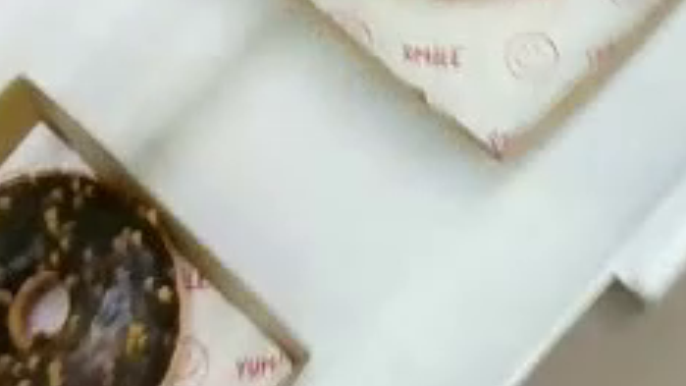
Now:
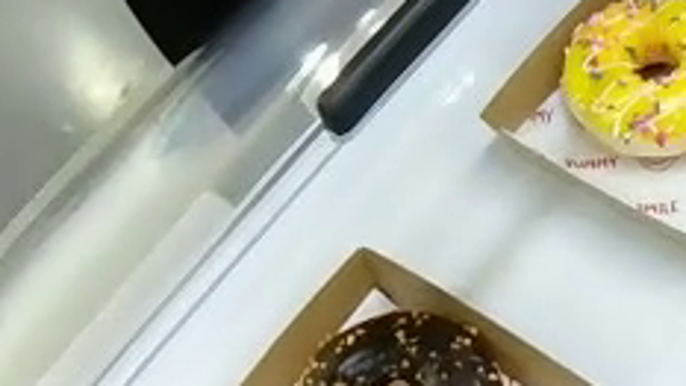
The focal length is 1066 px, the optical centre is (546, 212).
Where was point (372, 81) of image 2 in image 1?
out of view
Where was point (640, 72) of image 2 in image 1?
out of view
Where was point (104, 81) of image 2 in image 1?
out of view
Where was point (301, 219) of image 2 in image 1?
out of view
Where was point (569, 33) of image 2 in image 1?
out of view
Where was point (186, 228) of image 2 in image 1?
out of view
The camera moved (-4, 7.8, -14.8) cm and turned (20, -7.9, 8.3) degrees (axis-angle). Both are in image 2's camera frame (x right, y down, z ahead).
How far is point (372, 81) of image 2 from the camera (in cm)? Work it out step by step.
Same point in image 1: out of view, so can't triangulate
Depth ≈ 32.6 cm
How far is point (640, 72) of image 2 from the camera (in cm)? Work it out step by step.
Same point in image 1: out of view, so can't triangulate
Depth ≈ 53.6 cm
